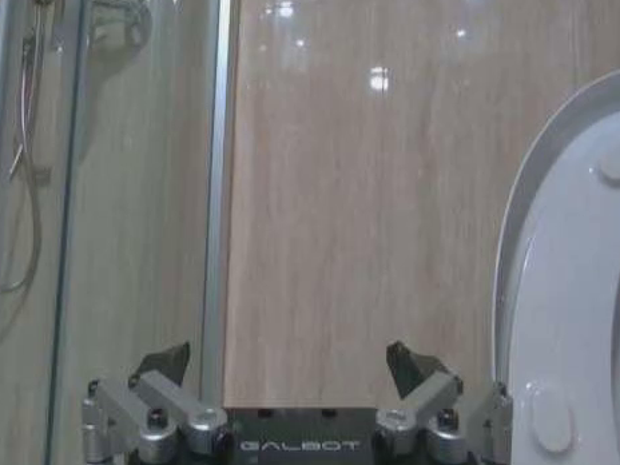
The camera sees the surface at (59,95) at a depth of 42.8 centimetres.
Taking depth into account, the surface at (157,38) and the surface at (112,11) are 11.8 centimetres apart.
The surface at (479,34) appears at a camera distance of 76.1 centimetres.
The camera depth at the surface at (112,11) is 49.9 centimetres.
In the comparison between the surface at (354,238) and the surface at (157,38), the closer to the camera is the surface at (157,38).
Relative to the camera, the surface at (210,167) sits at a depth of 78.8 centimetres.
The surface at (210,167) lies at a distance from the surface at (354,238) of about 28.1 centimetres.
